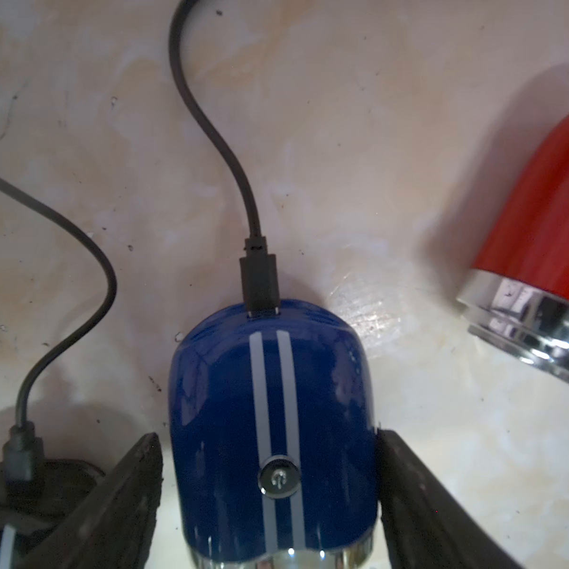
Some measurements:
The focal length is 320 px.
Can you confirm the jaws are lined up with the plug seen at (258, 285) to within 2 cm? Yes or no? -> no
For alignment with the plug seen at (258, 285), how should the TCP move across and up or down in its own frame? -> left by 0.1 cm and up by 4.7 cm
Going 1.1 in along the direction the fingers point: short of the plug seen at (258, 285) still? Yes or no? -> no
